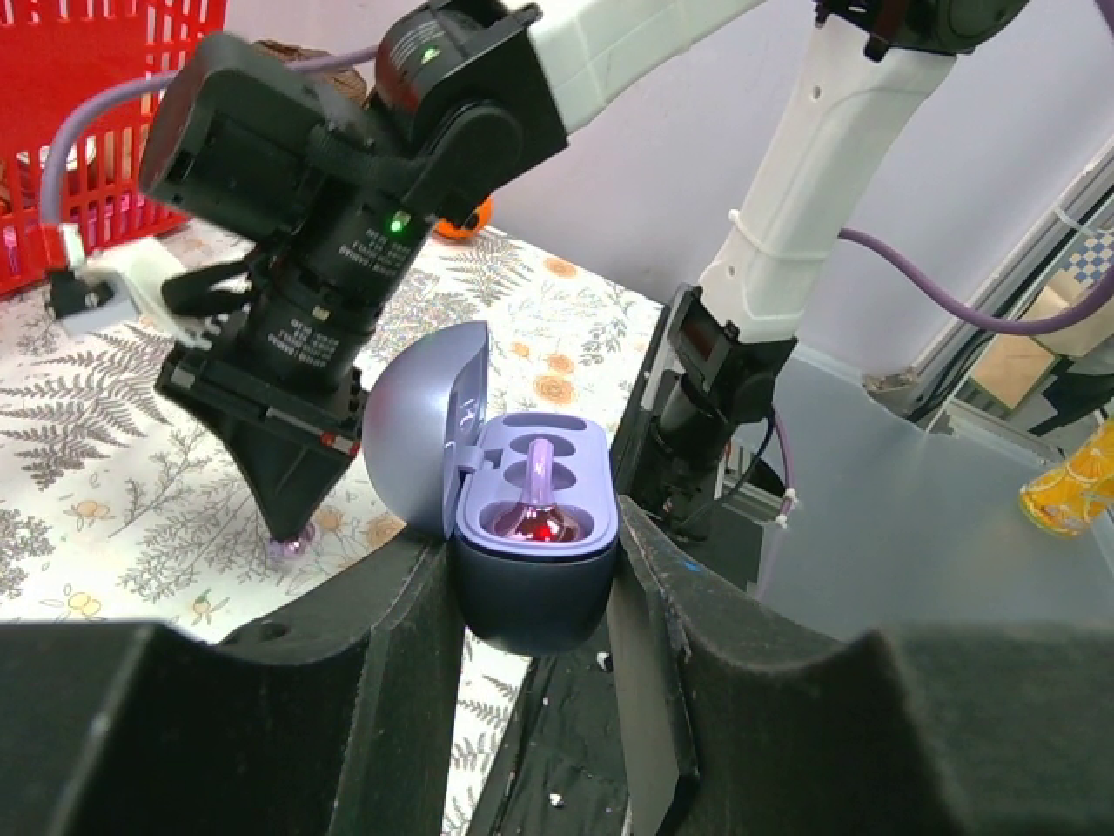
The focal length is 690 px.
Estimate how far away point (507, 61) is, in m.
0.268
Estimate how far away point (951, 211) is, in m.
0.682
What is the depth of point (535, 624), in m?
0.106
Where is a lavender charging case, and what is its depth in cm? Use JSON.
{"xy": [446, 469], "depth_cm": 10.2}
